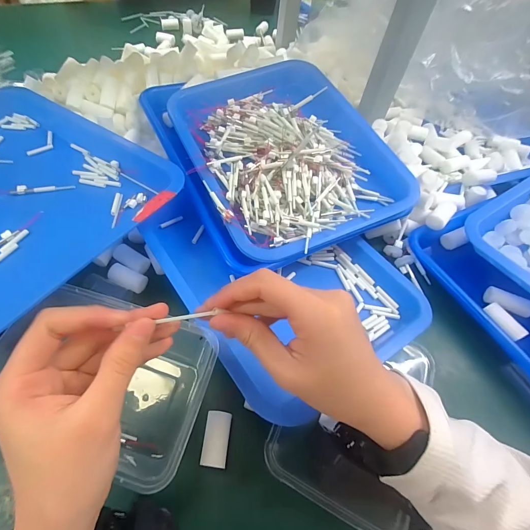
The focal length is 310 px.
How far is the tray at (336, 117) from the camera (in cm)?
37.8
